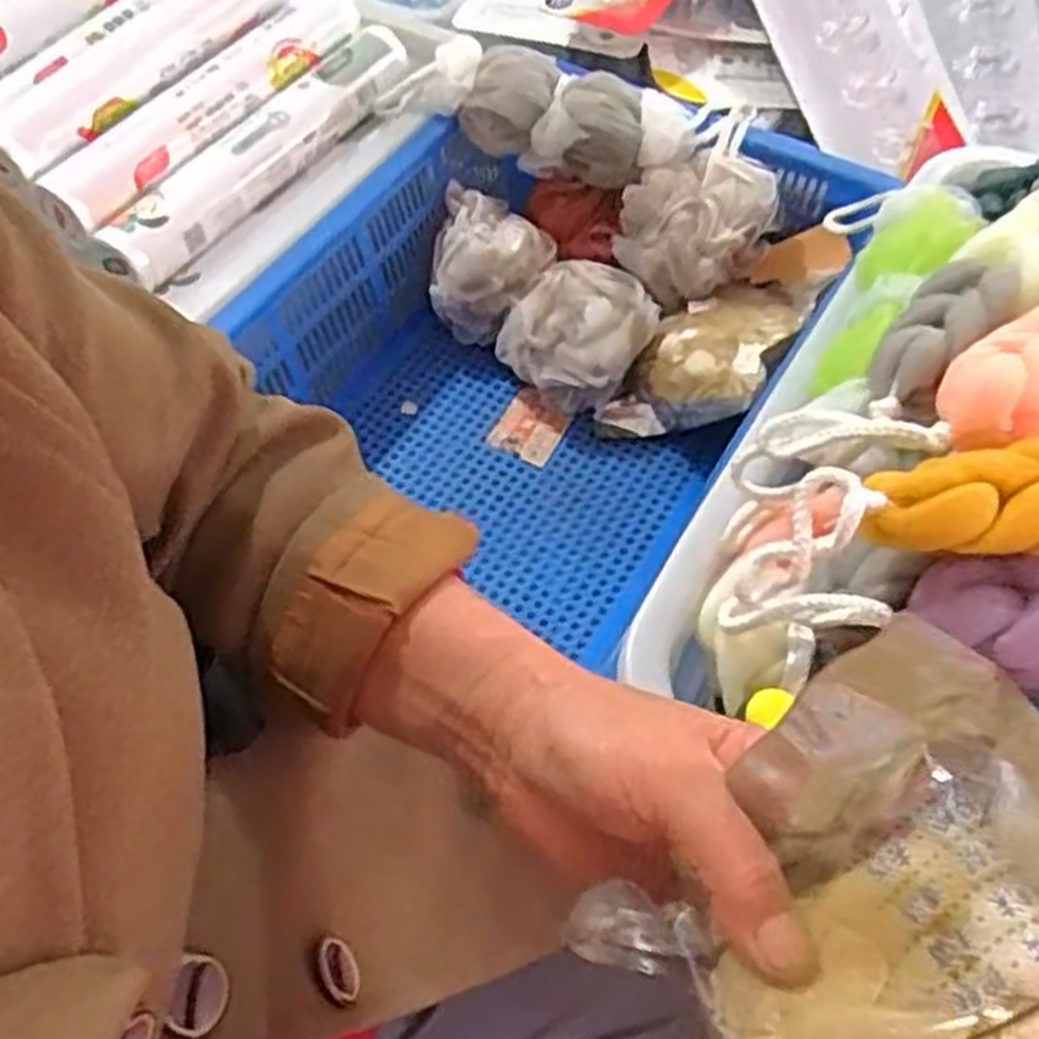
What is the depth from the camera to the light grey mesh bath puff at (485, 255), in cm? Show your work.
Edge pixels: (526, 219), (444, 327)
Real span across the view ≈ 11.0 cm
Span in pixels = √((526 − 444)² + (327 − 219)²) = 136 px
Focal length ≈ 970 px
Distance from the camera = focal length × real span ÷ span in pixels = 970 × 11.0 ÷ 136 = 78.5 cm
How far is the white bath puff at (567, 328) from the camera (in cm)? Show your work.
Edge pixels: (632, 276), (536, 391)
Real span across the view ≈ 11.5 cm
Span in pixels = √((632 − 536)² + (391 − 276)²) = 150 px
Distance from the camera = focal length × real span ÷ span in pixels = 970 × 11.5 ÷ 150 = 74.4 cm
